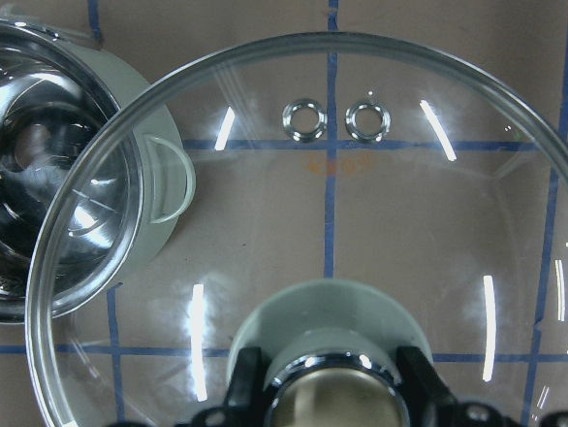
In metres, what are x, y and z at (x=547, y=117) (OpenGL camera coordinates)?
(0.268, 0.097, -0.446)

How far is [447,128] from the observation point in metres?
0.455

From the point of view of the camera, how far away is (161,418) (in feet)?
1.768

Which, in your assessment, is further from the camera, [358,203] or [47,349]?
[358,203]

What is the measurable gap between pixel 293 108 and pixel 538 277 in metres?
0.320

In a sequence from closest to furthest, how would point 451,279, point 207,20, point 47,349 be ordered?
point 47,349 < point 207,20 < point 451,279

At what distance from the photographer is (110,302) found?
1.688 feet

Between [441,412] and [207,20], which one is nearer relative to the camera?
[441,412]

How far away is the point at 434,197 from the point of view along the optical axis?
0.468 meters

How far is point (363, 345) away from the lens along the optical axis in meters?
0.138

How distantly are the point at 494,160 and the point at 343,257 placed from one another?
0.187 metres

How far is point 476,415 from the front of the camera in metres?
0.107

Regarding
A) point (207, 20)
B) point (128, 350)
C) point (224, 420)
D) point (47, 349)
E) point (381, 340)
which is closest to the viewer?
point (224, 420)

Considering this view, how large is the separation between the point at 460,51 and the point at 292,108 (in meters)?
0.177

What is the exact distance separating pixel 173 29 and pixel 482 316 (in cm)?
44.8

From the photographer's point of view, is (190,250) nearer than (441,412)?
No

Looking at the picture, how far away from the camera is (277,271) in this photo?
19.49 inches

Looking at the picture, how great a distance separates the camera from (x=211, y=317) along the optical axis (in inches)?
20.11

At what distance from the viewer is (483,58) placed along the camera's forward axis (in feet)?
1.439

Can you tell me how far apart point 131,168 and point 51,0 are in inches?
9.26

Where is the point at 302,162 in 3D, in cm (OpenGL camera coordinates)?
(2.0, 5.4, -47.0)

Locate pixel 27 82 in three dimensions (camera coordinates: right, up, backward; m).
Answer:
(-0.233, 0.119, -0.413)

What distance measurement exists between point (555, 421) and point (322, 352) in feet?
0.199
